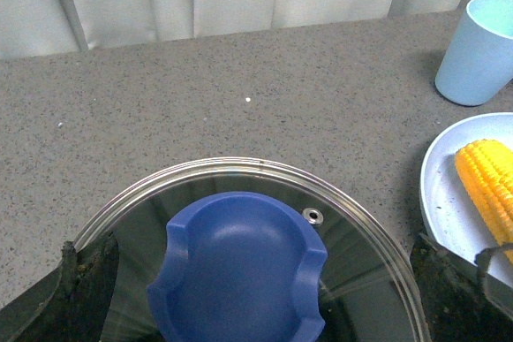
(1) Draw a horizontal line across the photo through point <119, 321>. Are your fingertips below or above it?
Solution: above
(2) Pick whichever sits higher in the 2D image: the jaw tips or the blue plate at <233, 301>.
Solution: the jaw tips
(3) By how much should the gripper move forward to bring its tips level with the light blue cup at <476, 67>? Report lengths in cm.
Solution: about 25.9 cm
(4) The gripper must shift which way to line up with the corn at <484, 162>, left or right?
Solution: right
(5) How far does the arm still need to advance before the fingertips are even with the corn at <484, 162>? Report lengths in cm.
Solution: about 15.5 cm
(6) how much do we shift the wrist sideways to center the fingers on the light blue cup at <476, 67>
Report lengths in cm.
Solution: 22.2 cm right
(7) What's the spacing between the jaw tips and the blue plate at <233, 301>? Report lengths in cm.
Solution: about 2.2 cm
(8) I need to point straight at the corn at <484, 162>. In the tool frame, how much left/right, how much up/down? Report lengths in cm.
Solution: 18.1 cm right / 5.2 cm down
